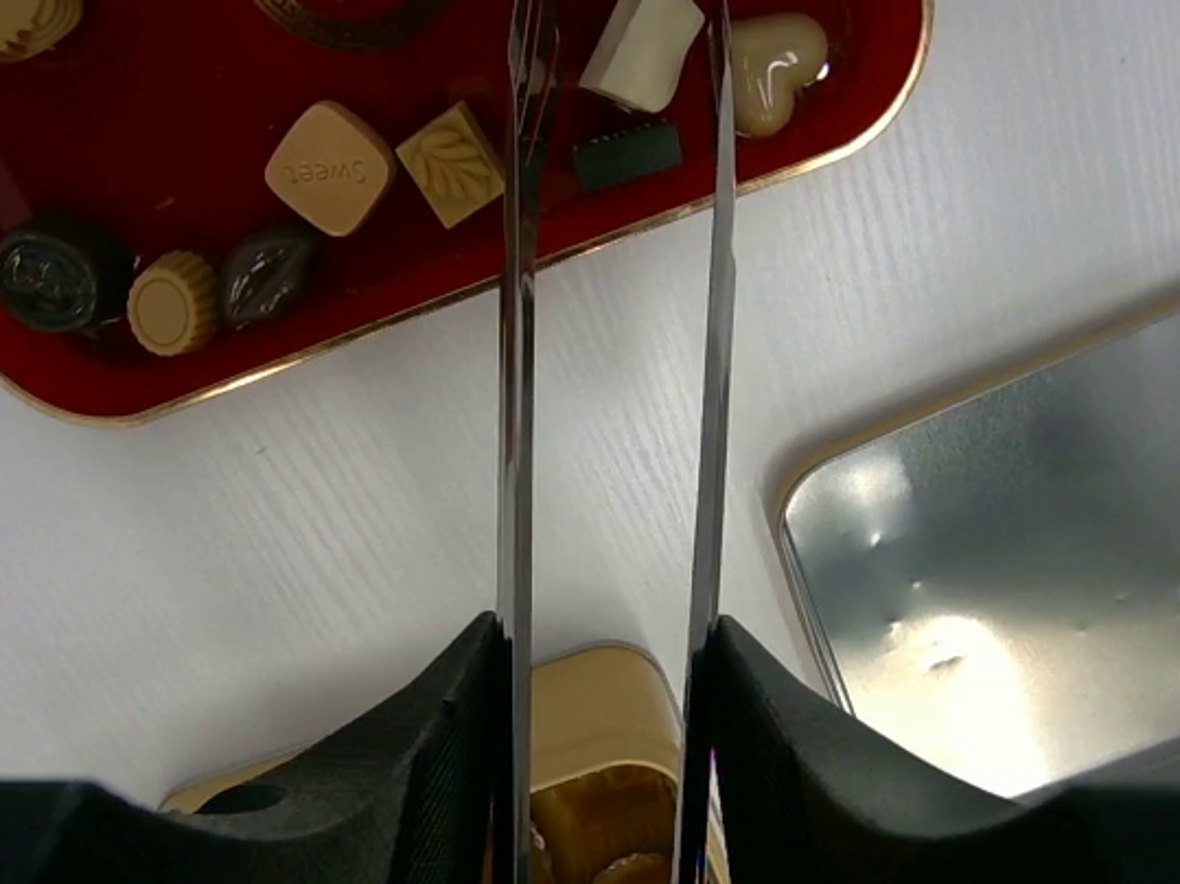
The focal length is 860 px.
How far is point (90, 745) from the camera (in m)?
0.276
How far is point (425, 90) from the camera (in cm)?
20.6
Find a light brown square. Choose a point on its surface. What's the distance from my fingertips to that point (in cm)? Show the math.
Where the fingertips would meet: pixel (604, 635), depth ≈ 14.9 cm
Light brown square: pixel (331, 165), depth ≈ 20.1 cm
Ahead = object depth - fingertip depth = 20.1 - 14.9 = 5.2 cm
Right of the fingertips ≈ -6.6 cm
Down from the fingertips ≈ -10.4 cm
Straight-line distance = √(ahead² + right² + down²) = √(5.2² + (-6.6)² + (-10.4)²) = 13.4 cm
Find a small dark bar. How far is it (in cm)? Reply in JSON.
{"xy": [627, 149], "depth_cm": 20.8}
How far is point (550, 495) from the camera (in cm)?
25.6
